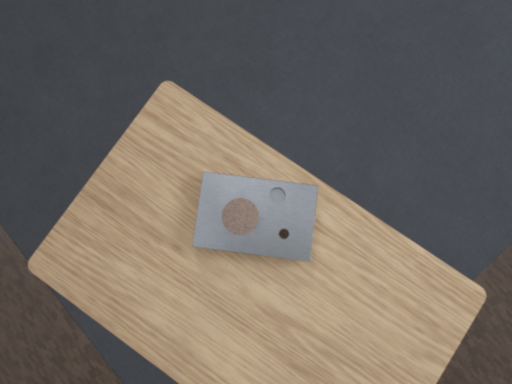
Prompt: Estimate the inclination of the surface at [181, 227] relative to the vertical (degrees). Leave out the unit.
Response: 90

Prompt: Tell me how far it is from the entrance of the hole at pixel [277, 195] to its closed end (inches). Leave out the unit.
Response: 0.4

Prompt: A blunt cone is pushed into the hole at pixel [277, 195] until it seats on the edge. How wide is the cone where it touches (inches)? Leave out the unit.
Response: 0.7

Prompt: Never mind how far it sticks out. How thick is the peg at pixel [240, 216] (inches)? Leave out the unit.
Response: 1.4

